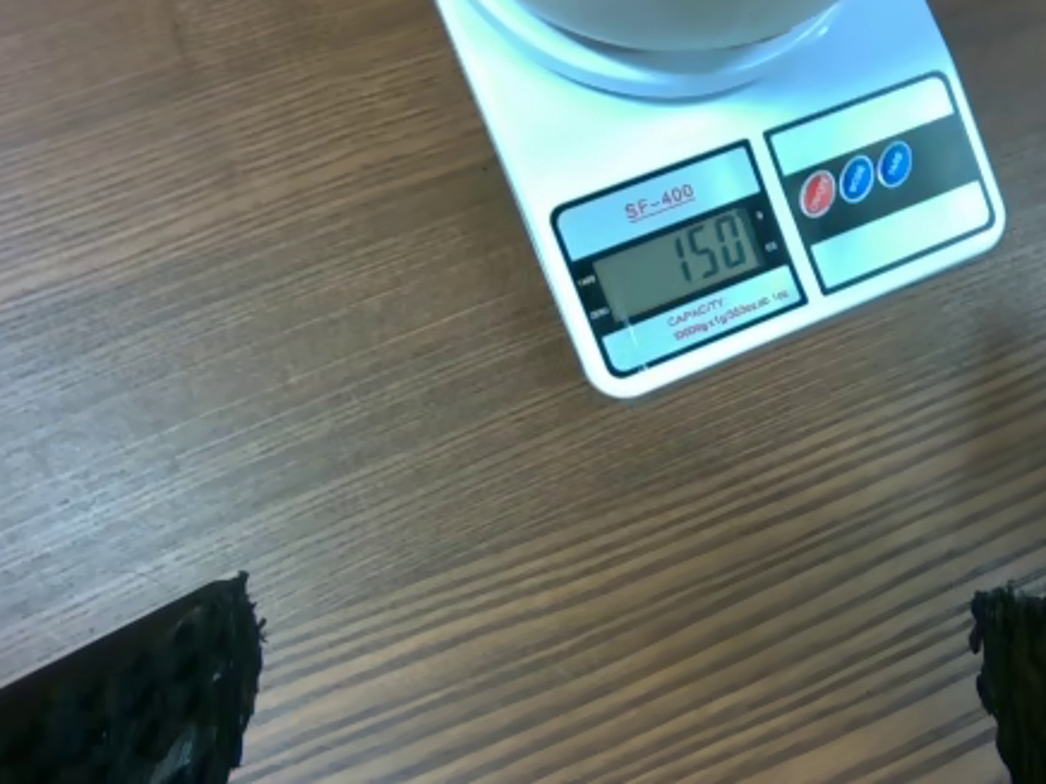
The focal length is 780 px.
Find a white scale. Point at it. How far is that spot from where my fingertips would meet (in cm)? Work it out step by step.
Where the fingertips would meet: at (630, 630), depth ≈ 9.5 cm
White scale: at (756, 185), depth ≈ 24.4 cm
Forward = object depth - fingertip depth = 24.4 - 9.5 = 14.9 cm
Right of the fingertips ≈ 3.8 cm
Down from the fingertips ≈ -8.7 cm
Distance = √(forward² + right² + down²) = √(14.9² + 3.8² + (-8.7)²) = 17.7 cm
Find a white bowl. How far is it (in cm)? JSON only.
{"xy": [639, 8], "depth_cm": 17.3}
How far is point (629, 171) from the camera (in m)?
0.24
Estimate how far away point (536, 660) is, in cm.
24.0
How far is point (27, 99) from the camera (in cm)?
23.7
